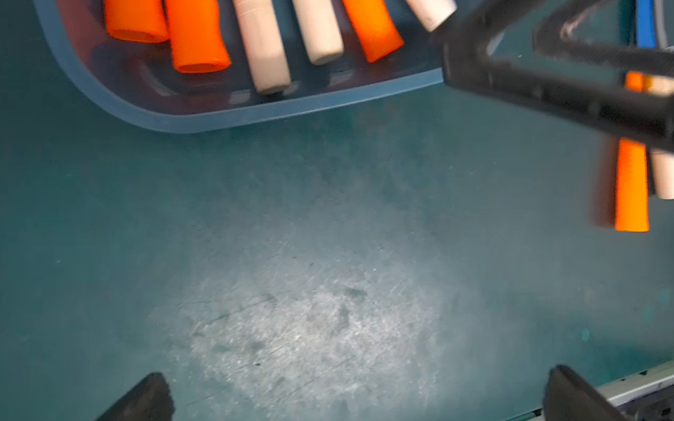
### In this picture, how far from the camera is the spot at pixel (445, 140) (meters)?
Somewhere near 0.293 meters.

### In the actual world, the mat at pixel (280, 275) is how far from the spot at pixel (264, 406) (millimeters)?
Around 90 millimeters.

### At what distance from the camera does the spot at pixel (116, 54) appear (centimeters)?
The spot at pixel (116, 54) sits about 21.1 centimeters away.

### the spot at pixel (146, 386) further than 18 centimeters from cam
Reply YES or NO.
NO

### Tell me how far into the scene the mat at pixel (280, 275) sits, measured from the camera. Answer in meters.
Estimated at 0.262 meters.

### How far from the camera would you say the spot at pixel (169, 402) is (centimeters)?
Somewhere near 9.7 centimeters.

